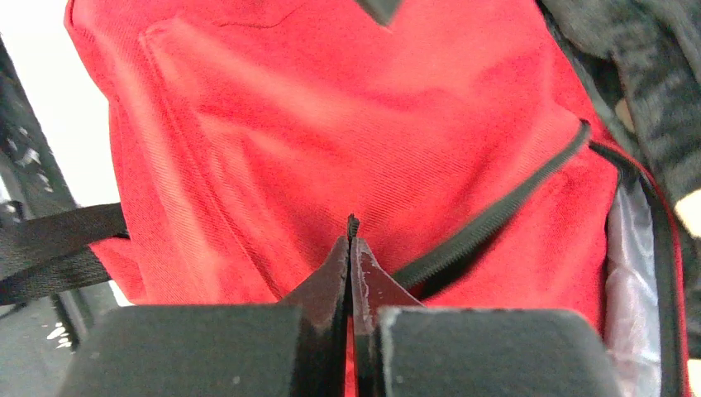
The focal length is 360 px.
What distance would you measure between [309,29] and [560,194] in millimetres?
193

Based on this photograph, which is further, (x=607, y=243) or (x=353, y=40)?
(x=607, y=243)

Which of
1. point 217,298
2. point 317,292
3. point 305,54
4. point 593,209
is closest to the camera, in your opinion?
point 317,292

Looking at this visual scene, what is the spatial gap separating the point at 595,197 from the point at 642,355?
10.5 centimetres

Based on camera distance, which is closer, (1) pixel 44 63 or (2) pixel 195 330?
(2) pixel 195 330

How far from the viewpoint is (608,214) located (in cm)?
27.2

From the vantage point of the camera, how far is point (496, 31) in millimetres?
193

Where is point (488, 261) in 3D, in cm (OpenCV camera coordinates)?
(7.4, 3.2, 19.6)

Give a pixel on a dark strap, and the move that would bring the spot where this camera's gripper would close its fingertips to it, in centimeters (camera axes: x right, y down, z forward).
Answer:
[50, 240], offset (-16.6, 0.2, 4.4)

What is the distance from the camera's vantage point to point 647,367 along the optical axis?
0.23 metres

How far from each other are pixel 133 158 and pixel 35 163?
9.4 centimetres

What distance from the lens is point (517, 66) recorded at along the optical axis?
185mm

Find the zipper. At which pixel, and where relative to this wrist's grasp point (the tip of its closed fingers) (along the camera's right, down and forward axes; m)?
(496, 215), offset (0.062, -0.013, 0.003)

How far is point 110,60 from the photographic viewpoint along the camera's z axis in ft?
0.52

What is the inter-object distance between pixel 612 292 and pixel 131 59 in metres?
0.32

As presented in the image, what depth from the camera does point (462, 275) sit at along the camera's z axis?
19.0 cm

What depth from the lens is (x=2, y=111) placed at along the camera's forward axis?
0.845 feet

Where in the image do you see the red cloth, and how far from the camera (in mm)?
[331,124], 175 mm

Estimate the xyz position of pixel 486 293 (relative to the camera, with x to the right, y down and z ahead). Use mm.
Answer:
(71, 49, 191)

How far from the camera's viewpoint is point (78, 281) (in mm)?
214
